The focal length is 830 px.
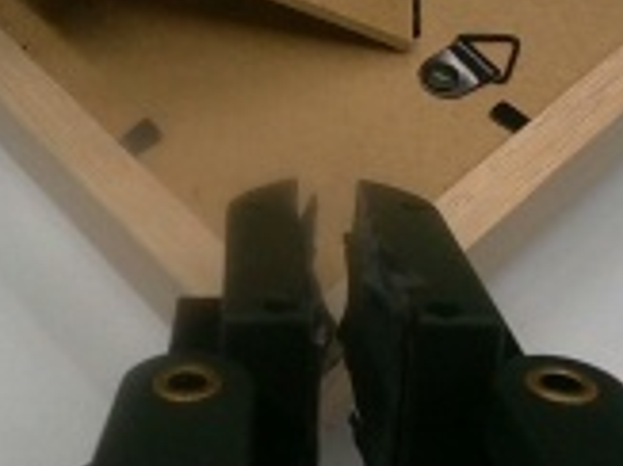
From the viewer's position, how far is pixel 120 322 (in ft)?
0.468

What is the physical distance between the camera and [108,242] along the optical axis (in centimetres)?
13.6

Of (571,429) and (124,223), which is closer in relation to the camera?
(571,429)

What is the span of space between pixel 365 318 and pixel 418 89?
6.6cm

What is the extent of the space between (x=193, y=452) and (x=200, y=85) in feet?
0.281

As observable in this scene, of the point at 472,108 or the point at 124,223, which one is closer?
the point at 124,223

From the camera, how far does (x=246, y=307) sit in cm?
7.6

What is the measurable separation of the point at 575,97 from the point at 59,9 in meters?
0.093

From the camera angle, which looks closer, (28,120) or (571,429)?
(571,429)

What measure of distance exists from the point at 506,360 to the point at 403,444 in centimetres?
1.2

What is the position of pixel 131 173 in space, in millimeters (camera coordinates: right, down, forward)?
(-26, -8, 117)

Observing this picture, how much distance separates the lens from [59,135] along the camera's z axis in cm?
13.2

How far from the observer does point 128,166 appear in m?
0.123

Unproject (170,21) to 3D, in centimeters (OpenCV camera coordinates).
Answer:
(-2.6, -3.9, 15.1)

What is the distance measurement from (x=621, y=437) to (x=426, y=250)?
0.087 ft

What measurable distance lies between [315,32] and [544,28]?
42mm

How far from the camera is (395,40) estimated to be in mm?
142

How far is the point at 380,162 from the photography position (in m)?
0.136

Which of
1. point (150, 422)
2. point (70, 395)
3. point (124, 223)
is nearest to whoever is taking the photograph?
point (150, 422)

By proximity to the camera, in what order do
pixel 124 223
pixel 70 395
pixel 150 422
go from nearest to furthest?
pixel 150 422, pixel 124 223, pixel 70 395

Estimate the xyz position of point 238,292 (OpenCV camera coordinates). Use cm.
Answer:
(-0.7, 0.6, 7.9)

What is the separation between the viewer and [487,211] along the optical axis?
112mm

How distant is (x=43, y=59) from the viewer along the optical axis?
14.4cm
